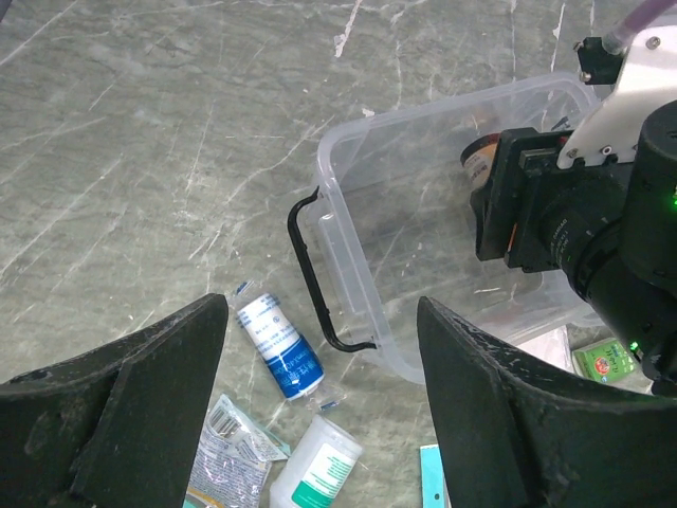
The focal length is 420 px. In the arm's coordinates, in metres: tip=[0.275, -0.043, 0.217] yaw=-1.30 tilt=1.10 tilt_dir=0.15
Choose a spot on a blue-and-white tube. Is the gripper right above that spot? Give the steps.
Blue-and-white tube: at (292, 362)
Where the gripper would land: (289, 329)
Gap right in the picture ≈ 0.002 m
Gap up in the picture ≈ -0.026 m
Picture right, in the arm's axes = (cos(yaw), sin(yaw)) = (cos(-1.30), sin(-1.30)) = (0.267, -0.964)
Picture up, in the arm's axes = (-sin(yaw), cos(yaw)) = (0.964, 0.267)
Move = gap right × picture right + gap up × picture up = 0.002 × (0.267, -0.964) + (-0.026) × (0.964, 0.267) = (-0.025, -0.009) m
New position = tip + move = (0.275, -0.043) + (-0.025, -0.009) = (0.250, -0.052) m
Distance to move = √((-0.025)² + (-0.009)²) = 0.027 m
Lined up (within 0.02 m)? 0.027 ≥ 0.02, so no
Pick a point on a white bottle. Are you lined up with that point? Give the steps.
White bottle: at (325, 455)
Where the gripper would land: (289, 329)
Gap right in the picture ≈ 0.026 m
Gap up in the picture ≈ -0.089 m
Picture right, in the arm's axes = (cos(yaw), sin(yaw)) = (cos(-1.30), sin(-1.30)) = (0.267, -0.964)
Picture up, in the arm's axes = (-sin(yaw), cos(yaw)) = (0.964, 0.267)
Move = gap right × picture right + gap up × picture up = 0.026 × (0.267, -0.964) + (-0.089) × (0.964, 0.267) = (-0.079, -0.049) m
New position = tip + move = (0.275, -0.043) + (-0.079, -0.049) = (0.196, -0.092) m
Distance to move = √((-0.079)² + (-0.049)²) = 0.093 m
Lined up (within 0.02 m)? 0.093 ≥ 0.02, so no
